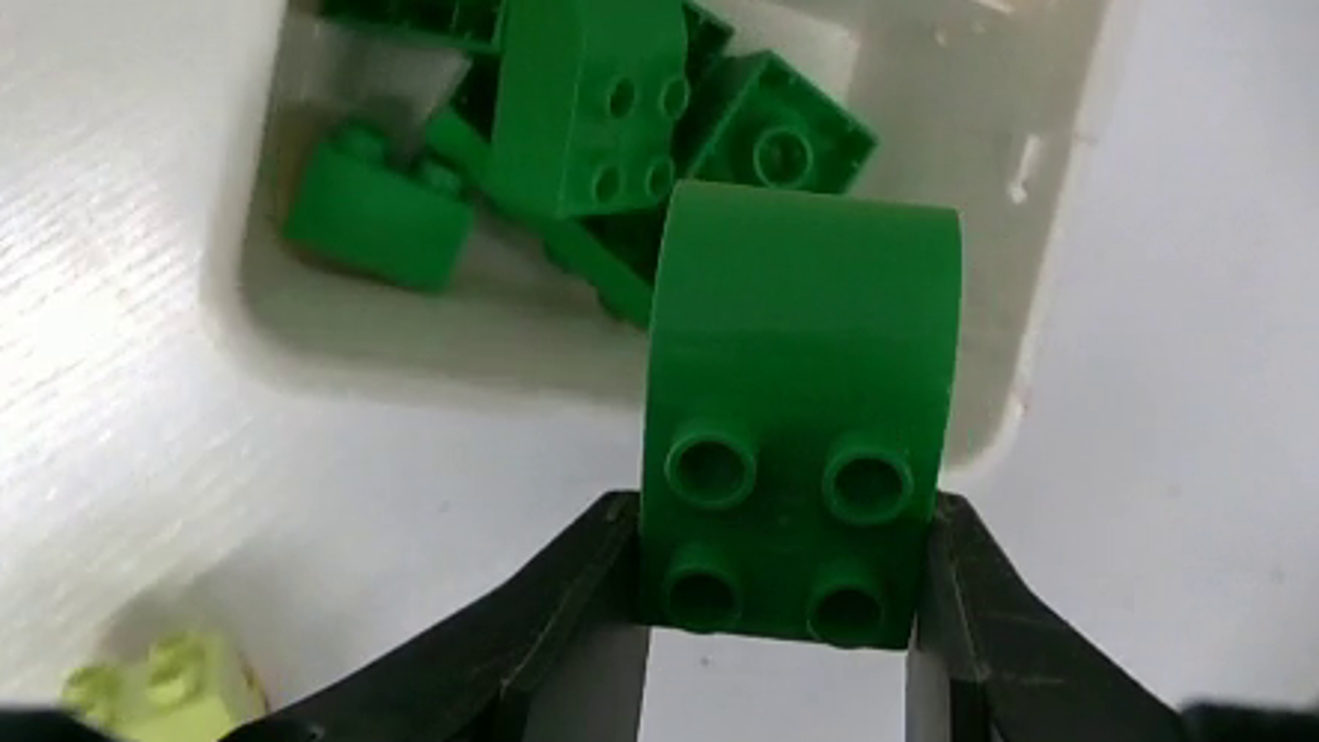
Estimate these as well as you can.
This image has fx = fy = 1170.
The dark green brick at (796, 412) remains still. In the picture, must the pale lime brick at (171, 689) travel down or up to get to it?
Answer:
Up
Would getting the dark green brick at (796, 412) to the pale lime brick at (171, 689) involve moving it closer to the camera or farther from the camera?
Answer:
Farther
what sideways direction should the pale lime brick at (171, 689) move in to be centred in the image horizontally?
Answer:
Right
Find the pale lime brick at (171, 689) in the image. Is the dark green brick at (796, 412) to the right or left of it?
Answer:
Right
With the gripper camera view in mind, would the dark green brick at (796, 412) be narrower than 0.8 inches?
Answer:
No
